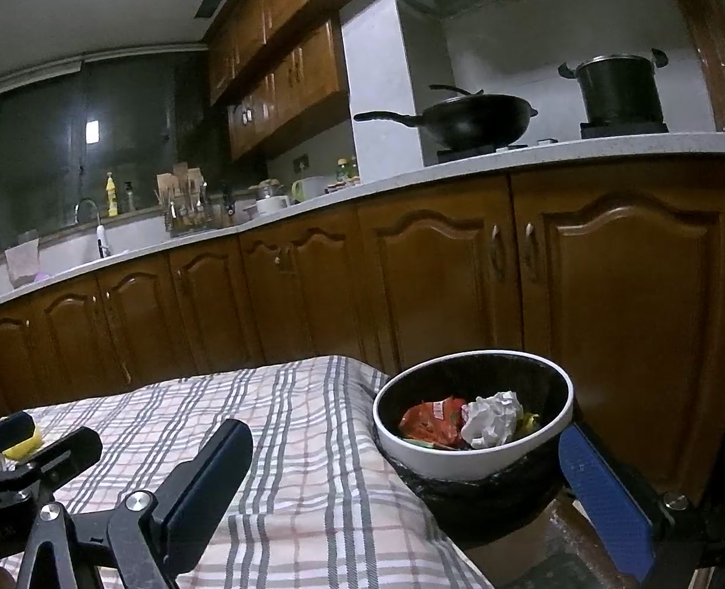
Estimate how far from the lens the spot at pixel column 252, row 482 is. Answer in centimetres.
In camera coordinates, the spot at pixel column 252, row 482 has a depth of 29.4 centimetres.
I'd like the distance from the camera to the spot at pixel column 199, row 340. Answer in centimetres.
In this image, the depth of the spot at pixel column 199, row 340 is roughly 159.5 centimetres.
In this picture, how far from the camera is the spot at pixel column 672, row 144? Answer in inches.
Seen from the camera, the spot at pixel column 672, row 144 lies at a depth of 14.3 inches.
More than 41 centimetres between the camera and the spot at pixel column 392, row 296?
Yes
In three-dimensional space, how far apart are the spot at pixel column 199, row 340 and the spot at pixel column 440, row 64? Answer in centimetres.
As the crow flies, the spot at pixel column 199, row 340 to the spot at pixel column 440, row 64 is 155.6 centimetres.
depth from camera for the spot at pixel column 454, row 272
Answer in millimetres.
From the lens, the spot at pixel column 454, row 272 is about 796 millimetres away.
